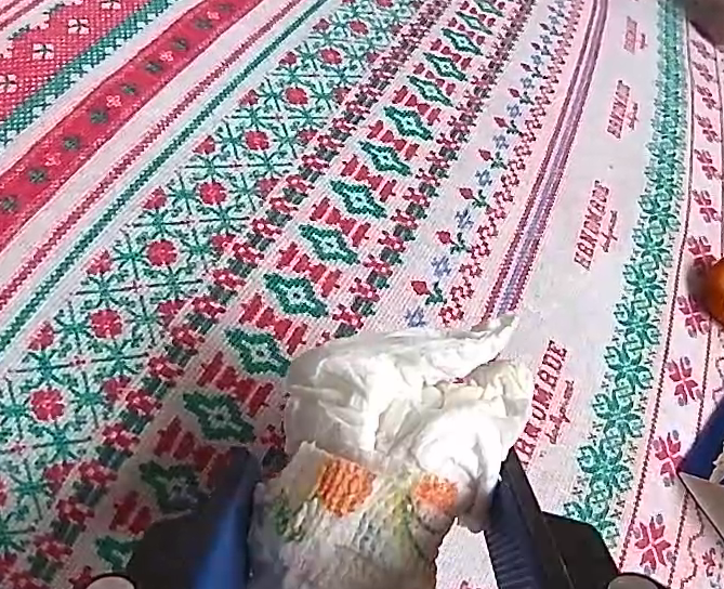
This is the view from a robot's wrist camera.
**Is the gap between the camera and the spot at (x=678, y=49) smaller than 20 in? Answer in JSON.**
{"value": true}

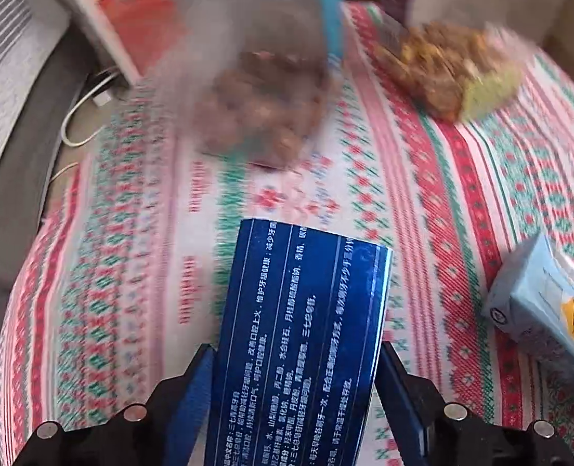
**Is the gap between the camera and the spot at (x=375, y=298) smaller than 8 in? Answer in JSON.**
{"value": true}

